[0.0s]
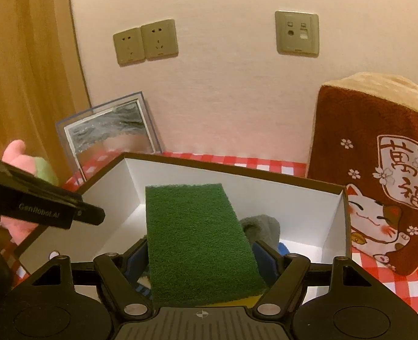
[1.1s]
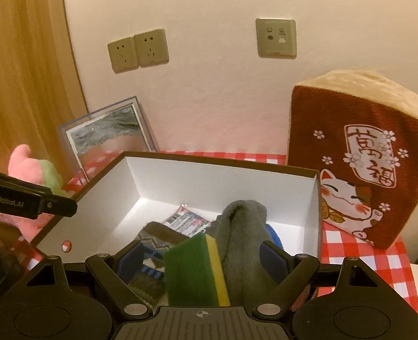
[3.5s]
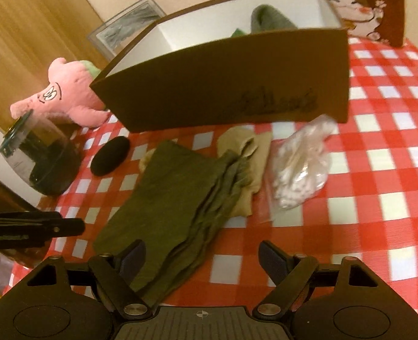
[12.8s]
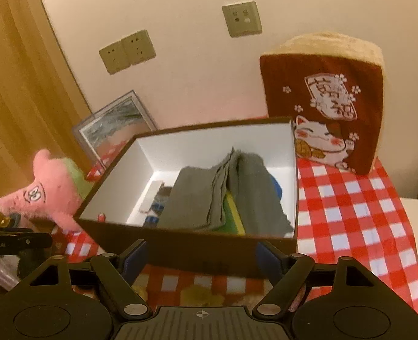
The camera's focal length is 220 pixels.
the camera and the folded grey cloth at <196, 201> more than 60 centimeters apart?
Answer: no
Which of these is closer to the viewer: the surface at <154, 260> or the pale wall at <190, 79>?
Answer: Comparing the surface at <154, 260> with the pale wall at <190, 79>, the nearer to the camera is the surface at <154, 260>.
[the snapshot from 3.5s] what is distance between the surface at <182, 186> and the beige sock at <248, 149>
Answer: The distance from the surface at <182, 186> to the beige sock at <248, 149> is 8.2 centimeters.
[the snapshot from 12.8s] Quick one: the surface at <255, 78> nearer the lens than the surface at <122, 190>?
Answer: no
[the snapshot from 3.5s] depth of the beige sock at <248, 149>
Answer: The depth of the beige sock at <248, 149> is 22.8 centimeters.
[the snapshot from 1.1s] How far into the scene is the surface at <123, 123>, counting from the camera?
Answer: The range from the camera to the surface at <123, 123> is 53.6 centimeters.
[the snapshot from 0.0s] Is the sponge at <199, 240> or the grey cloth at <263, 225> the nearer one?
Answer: Looking at the sponge at <199, 240> and the grey cloth at <263, 225>, the camera sits closer to the sponge.
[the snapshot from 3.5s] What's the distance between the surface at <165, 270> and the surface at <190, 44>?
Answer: Measured point to point, the surface at <165, 270> and the surface at <190, 44> are 44.9 centimeters apart.
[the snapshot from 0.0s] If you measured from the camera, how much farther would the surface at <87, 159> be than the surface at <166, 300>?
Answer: From the camera, the surface at <87, 159> is more distant than the surface at <166, 300> by 36.2 centimeters.
